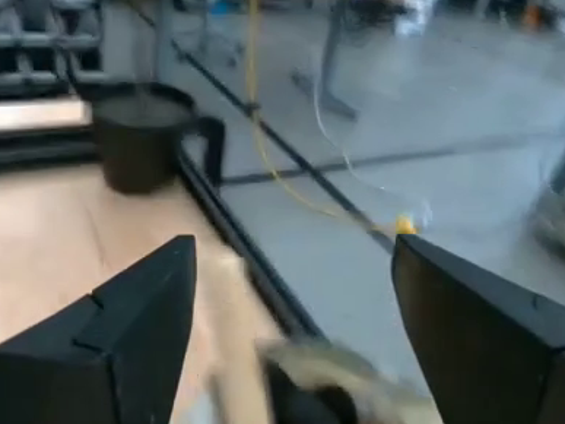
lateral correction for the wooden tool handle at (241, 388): Left.
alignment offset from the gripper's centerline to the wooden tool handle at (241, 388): Left 0.5 inches, then down 3.5 inches.
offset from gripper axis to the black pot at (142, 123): Left 4.6 inches, then down 2.6 inches.
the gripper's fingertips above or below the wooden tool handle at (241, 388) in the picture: Above.
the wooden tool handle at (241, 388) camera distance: 7.3 inches.
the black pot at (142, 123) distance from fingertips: 15.4 inches.
